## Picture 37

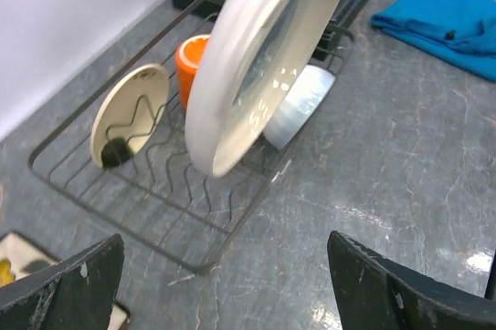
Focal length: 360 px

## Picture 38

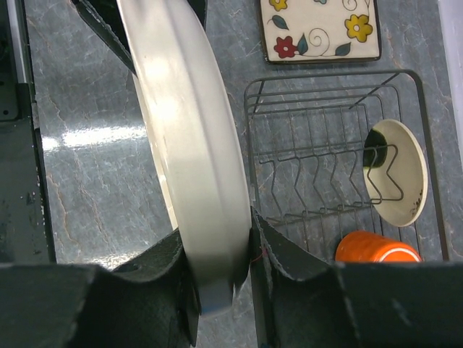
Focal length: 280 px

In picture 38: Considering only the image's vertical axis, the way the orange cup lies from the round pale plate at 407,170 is down.
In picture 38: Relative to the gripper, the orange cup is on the right.
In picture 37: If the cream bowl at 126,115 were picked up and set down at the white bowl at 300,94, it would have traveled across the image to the right.
